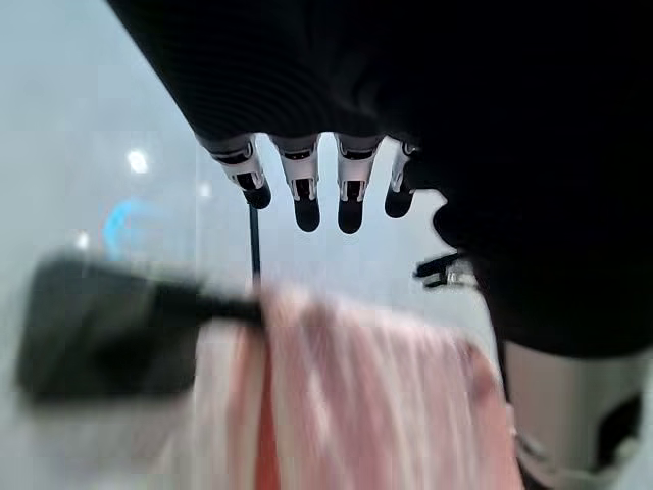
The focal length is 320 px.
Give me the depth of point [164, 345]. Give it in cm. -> approx. 17cm
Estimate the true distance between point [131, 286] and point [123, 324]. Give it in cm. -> approx. 2cm
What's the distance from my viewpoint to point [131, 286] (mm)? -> approx. 172mm
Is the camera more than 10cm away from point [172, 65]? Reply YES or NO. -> NO
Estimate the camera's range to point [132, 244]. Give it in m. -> approx. 0.18m
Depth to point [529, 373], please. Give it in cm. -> approx. 8cm
